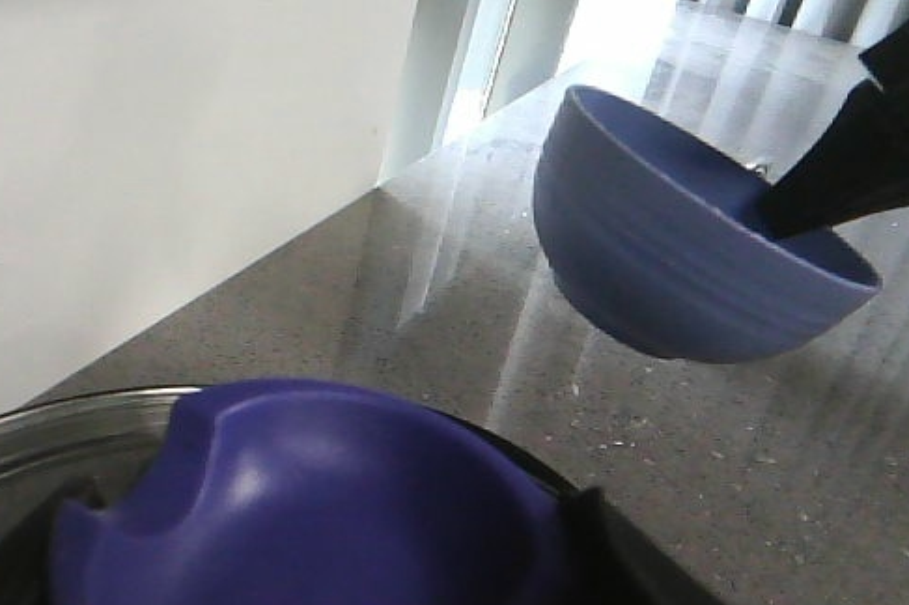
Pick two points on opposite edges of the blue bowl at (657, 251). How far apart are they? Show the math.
True size ≈ 12.1 cm
Edges: (538, 168), (817, 334)
Size in the image = sqrt((817 - 538)^2 + (334 - 168)^2) = 325 px
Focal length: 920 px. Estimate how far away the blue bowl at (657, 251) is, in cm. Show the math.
Depth = focal length * true size / size in the image = 920 * 12.1 / 325 = 34.3 cm
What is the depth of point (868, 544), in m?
0.542
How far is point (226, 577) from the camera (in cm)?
10.4
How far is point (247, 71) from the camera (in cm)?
57.9
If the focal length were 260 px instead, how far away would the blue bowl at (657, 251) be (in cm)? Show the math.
Depth = focal length * true size / size in the image = 260 * 12.1 / 325 = 9.7 cm
